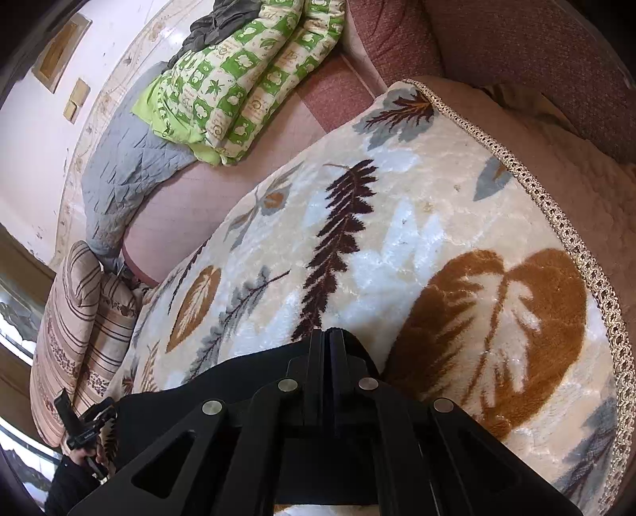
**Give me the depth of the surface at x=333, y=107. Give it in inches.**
13.3 inches

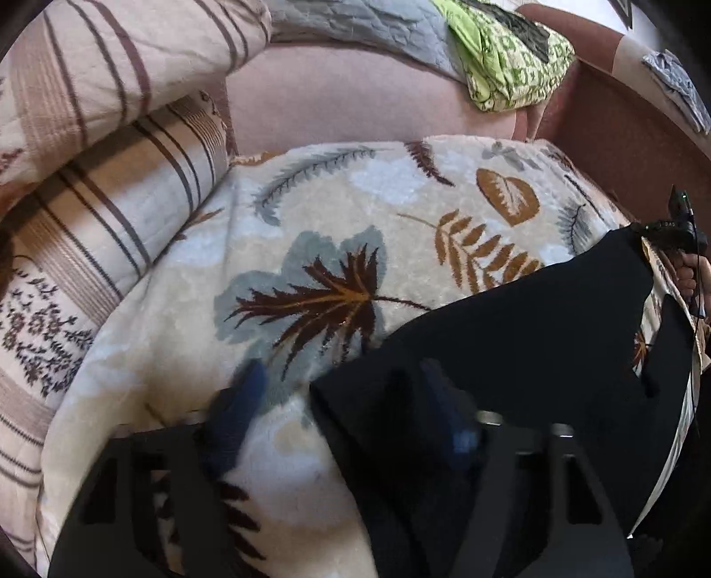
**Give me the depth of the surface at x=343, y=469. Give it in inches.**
4.3 inches

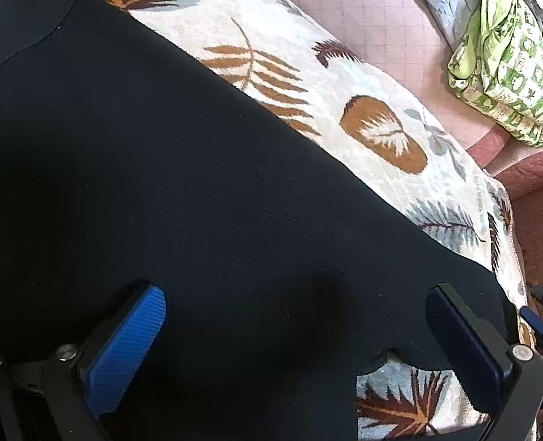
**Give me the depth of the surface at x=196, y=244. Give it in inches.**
4.6 inches

